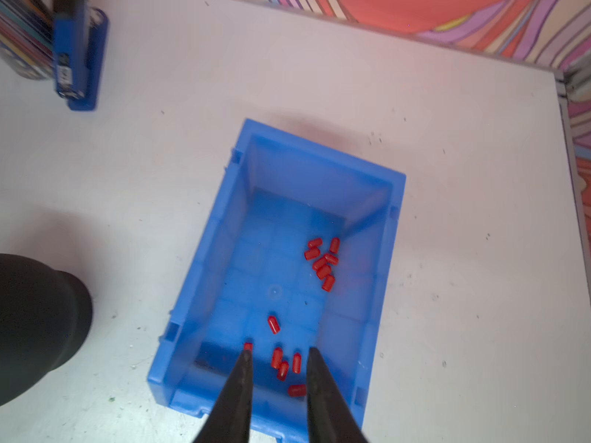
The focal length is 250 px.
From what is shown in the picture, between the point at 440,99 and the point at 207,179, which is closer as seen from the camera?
the point at 207,179

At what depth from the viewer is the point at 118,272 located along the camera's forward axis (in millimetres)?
280

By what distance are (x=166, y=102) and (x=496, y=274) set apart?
50.9 centimetres

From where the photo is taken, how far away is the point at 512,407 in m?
0.316

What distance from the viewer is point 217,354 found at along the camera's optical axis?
0.903 feet

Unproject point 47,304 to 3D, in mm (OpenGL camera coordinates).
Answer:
(-216, -67, -203)

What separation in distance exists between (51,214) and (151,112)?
0.561ft

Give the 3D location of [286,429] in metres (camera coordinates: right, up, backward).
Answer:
(-0.009, -0.169, -0.216)

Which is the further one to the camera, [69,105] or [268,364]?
[69,105]

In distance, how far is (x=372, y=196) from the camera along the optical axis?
0.261 m

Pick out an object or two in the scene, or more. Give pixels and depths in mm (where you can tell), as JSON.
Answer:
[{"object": "screw protection sleeves", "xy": [322, 264], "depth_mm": 310}, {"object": "blue bin", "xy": [238, 214]}]

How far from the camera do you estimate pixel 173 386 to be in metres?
0.206

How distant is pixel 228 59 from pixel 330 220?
275mm

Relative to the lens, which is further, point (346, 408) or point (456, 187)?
point (456, 187)

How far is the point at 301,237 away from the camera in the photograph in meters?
0.320

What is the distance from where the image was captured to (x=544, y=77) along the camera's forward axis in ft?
1.509

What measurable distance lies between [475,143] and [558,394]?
12.85 inches

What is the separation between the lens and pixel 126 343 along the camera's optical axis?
0.265 metres
